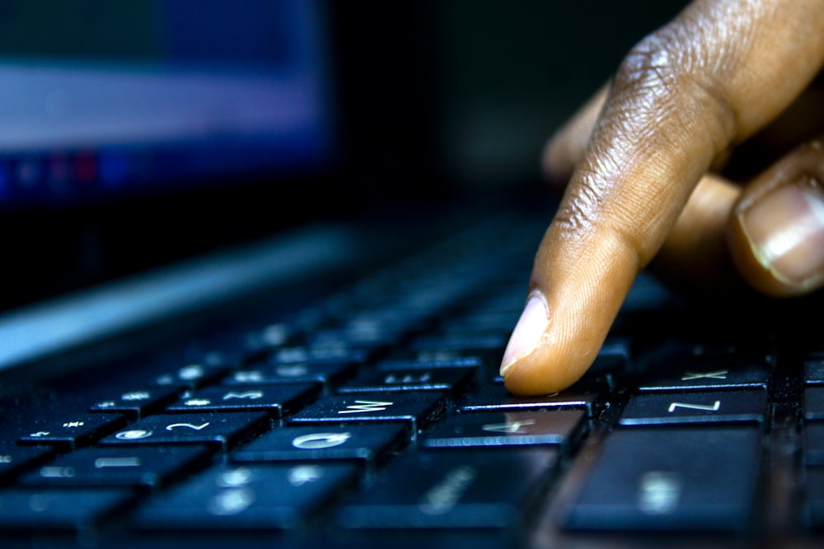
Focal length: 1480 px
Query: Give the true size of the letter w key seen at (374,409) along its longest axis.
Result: around 1.7 cm
